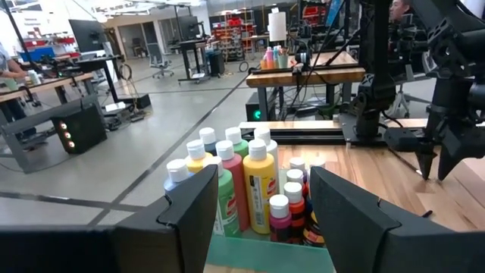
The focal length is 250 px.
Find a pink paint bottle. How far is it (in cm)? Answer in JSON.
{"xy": [280, 215], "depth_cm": 34.4}
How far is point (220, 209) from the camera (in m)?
0.346
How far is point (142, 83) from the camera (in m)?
5.623
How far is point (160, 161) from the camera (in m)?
2.495
